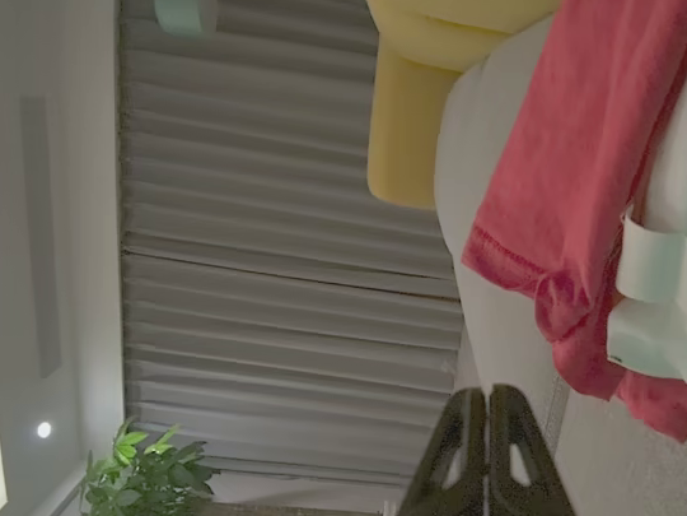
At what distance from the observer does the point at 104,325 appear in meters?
4.046

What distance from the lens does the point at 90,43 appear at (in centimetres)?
371.8

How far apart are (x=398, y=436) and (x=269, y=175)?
5.882 ft

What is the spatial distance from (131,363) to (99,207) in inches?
37.79

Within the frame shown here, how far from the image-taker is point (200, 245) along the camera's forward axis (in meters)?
3.940

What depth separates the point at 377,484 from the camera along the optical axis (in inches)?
162.75

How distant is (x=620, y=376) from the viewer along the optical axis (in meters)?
0.207

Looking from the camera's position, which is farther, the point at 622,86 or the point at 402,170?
the point at 402,170

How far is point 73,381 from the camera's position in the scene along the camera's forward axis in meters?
4.148

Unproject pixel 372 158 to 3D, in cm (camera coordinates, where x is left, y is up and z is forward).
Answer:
(-13.9, 43.8, 294.0)

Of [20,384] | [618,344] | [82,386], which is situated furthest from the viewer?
[82,386]

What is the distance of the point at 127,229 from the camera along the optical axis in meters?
3.978

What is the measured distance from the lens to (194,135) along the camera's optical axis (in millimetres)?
3820

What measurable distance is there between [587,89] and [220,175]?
3.713 meters

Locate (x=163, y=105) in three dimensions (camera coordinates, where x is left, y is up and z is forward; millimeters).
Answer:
(934, 800, 3809)

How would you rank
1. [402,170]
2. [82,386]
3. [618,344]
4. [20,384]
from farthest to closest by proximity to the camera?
1. [82,386]
2. [20,384]
3. [402,170]
4. [618,344]

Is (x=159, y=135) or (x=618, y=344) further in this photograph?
(x=159, y=135)

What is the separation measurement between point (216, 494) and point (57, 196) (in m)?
1.931

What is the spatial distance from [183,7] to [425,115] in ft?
3.894

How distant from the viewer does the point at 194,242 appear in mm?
3942

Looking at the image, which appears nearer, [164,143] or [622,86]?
[622,86]

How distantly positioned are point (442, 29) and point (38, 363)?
315.6 cm

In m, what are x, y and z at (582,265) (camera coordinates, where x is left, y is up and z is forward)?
(-0.078, -0.001, 0.198)
